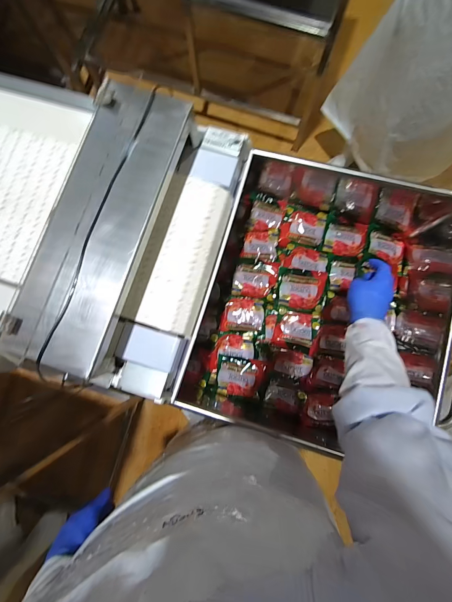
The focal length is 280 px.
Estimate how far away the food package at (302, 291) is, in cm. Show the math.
Edge pixels: (278, 290), (324, 290)
Real size ≈ 14.2 cm
Size in pixels = 324 - 278 = 46 px
Depth = focal length · real size / size in pixels = 280 · 14.2 / 46 = 86.4 cm
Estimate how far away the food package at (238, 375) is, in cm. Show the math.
Edge pixels: (216, 377), (264, 377)
Real size ≈ 14.7 cm
Size in pixels = 264 - 216 = 48 px
Depth = focal length · real size / size in pixels = 280 · 14.7 / 48 = 85.8 cm
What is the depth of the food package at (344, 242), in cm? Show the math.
Edge pixels: (323, 240), (365, 240)
Real size ≈ 13.0 cm
Size in pixels = 365 - 323 = 42 px
Depth = focal length · real size / size in pixels = 280 · 13.0 / 42 = 86.7 cm
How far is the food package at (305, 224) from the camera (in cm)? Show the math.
Edge pixels: (280, 226), (326, 226)
Real size ≈ 14.3 cm
Size in pixels = 326 - 280 = 46 px
Depth = focal length · real size / size in pixels = 280 · 14.3 / 46 = 87.0 cm
